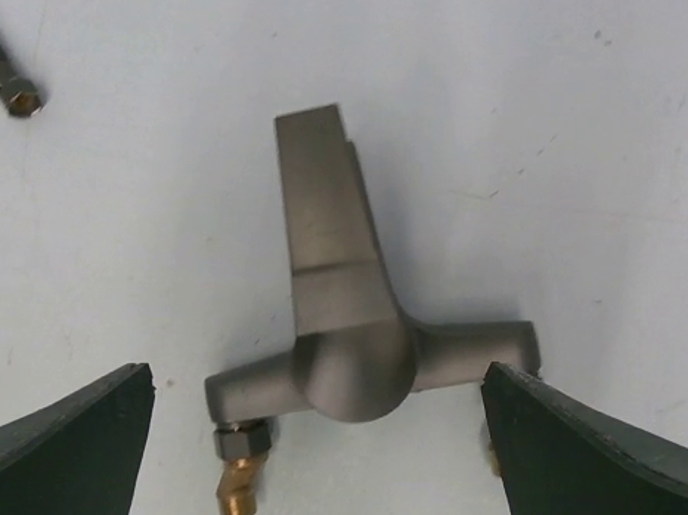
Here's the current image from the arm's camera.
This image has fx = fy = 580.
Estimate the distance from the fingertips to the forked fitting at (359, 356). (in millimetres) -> 82mm.
